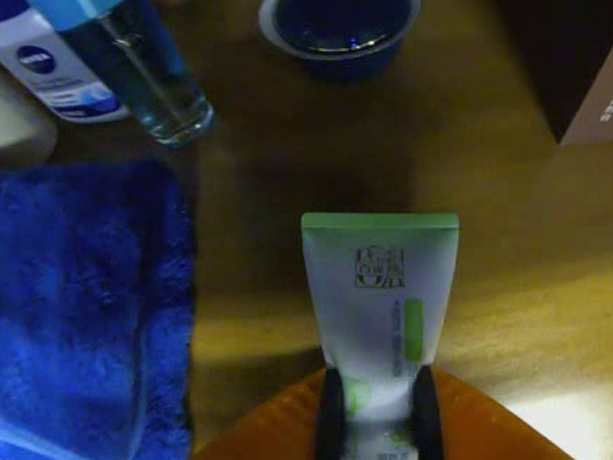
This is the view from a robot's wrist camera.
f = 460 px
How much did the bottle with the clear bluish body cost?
The photo can't tell me its price.

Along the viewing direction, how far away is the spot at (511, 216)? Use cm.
19.0 cm

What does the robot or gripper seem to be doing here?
It seems to be picking up or moving a squeeze tube over a wooden surface.

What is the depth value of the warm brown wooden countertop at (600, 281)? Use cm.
17.1 cm

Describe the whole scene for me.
A gripper at the bottom of the view is at a white squeeze tube with a green end, above a brown wooden surface. A blue towel lies on the left, with bottles above it and a dark blue round container near the top. Part of a brown box-like object shows at the upper right.

